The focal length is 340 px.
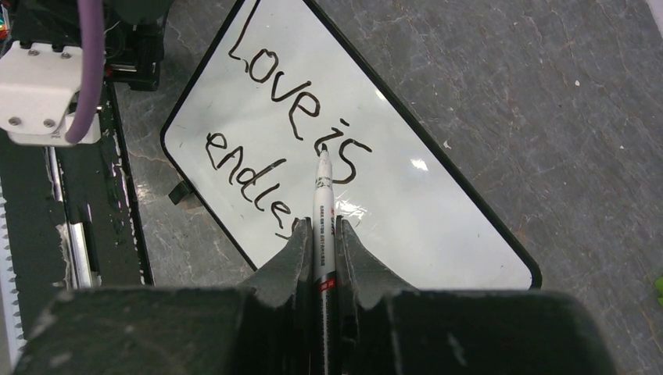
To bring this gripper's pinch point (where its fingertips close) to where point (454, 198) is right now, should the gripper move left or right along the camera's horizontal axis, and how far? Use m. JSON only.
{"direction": "right", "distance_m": 0.085}

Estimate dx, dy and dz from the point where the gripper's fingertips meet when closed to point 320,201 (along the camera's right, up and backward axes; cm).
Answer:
(-0.3, 1.1, -0.2)

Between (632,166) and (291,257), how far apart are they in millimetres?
512

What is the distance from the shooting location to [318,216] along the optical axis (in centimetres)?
13.9

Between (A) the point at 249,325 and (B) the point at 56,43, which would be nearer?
(A) the point at 249,325

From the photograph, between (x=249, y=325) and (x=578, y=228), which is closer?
(x=249, y=325)

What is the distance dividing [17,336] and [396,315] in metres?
0.437

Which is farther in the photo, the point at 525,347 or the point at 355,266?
the point at 355,266

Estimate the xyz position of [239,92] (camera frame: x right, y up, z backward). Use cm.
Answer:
(-7.5, 8.0, -28.0)

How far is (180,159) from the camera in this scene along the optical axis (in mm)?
334

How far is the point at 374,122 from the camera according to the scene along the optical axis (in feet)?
0.774

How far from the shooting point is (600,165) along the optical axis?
0.417 m

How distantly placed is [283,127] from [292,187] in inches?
1.95

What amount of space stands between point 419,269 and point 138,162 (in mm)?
305

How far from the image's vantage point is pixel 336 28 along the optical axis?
230 millimetres

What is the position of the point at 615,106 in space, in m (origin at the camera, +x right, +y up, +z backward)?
(0.370, 0.106, -0.433)

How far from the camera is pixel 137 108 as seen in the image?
36.9cm

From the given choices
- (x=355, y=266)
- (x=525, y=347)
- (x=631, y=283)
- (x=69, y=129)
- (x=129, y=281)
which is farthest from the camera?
(x=631, y=283)

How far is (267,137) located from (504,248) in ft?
0.637

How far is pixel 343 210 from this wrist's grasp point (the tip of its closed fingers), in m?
0.119

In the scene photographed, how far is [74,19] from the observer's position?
0.235 m

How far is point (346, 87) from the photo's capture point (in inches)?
9.35

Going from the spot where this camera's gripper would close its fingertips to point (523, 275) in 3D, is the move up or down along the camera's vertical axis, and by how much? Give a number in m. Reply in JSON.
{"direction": "down", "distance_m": 0.040}

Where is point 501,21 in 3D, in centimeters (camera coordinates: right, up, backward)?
(22.3, 21.7, -43.5)

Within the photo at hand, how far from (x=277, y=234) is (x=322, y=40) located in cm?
16.7

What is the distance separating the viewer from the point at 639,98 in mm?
439

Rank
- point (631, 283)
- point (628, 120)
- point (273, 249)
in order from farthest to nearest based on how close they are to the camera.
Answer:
point (628, 120) > point (631, 283) > point (273, 249)
